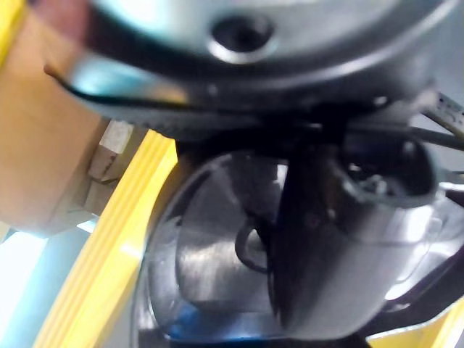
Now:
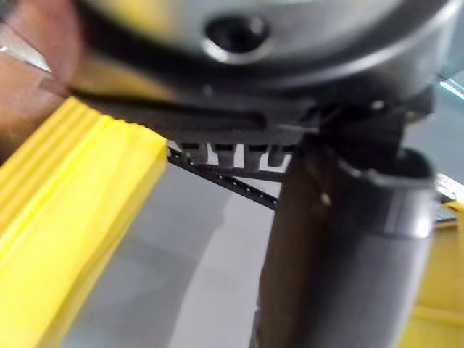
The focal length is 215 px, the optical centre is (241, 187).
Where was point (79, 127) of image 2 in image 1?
hidden
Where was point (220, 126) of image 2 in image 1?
on the gripper
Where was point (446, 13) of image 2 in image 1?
on the gripper
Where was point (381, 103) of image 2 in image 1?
on the gripper
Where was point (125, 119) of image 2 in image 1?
on the gripper
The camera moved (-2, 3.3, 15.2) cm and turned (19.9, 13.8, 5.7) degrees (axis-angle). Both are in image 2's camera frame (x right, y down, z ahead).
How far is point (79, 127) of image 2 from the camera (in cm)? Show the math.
Same point in image 1: hidden, so can't triangulate
Depth ≈ 23.7 cm
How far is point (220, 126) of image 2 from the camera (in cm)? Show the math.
Same point in image 1: it moves with the camera, so can't triangulate
Depth ≈ 6.5 cm
